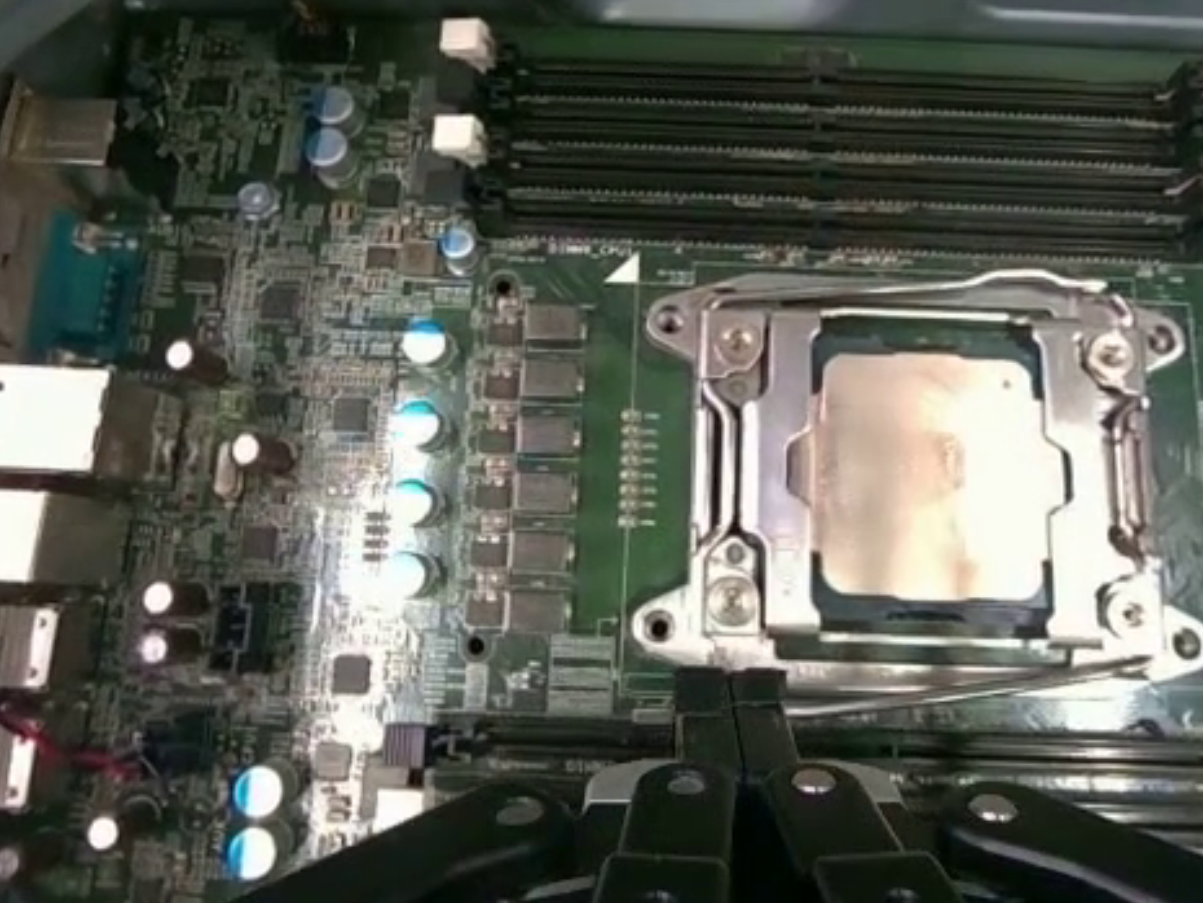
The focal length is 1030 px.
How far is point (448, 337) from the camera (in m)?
0.189
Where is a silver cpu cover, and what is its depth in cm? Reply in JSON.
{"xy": [935, 482], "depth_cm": 18.1}
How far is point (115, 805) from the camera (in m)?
0.165
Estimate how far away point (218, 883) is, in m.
0.168
